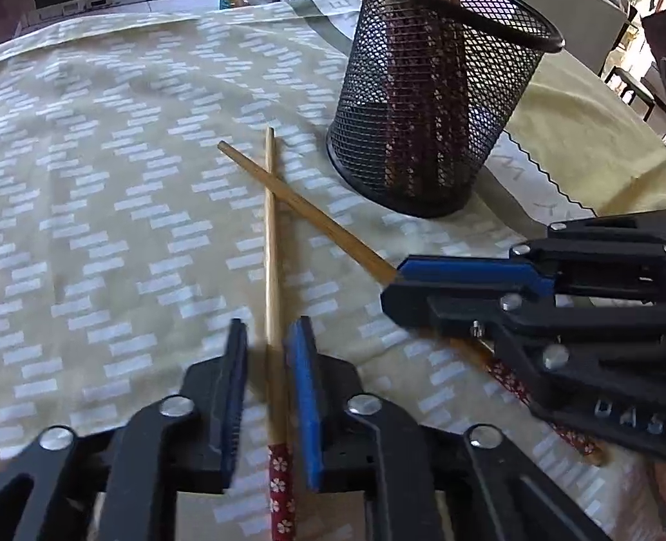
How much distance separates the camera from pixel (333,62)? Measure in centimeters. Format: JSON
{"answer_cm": 24.3}
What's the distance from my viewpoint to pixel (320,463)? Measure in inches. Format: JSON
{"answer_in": 2.9}
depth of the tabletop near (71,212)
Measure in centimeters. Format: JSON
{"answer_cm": 13.9}
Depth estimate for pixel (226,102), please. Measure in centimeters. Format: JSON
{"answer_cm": 19.5}
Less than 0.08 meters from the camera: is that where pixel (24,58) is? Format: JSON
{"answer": false}
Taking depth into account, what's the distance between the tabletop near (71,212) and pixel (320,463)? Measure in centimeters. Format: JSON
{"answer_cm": 14.0}
